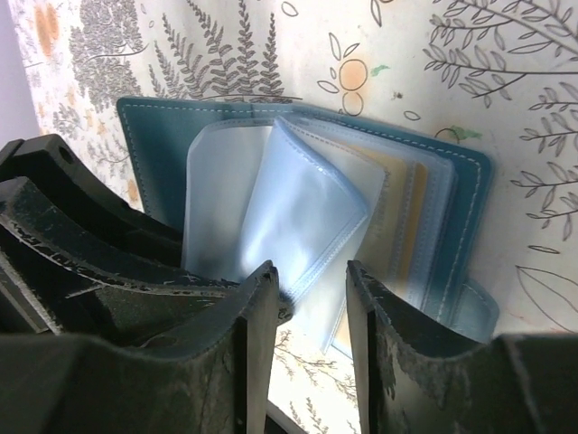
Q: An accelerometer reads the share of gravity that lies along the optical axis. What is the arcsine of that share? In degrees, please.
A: 39 deg
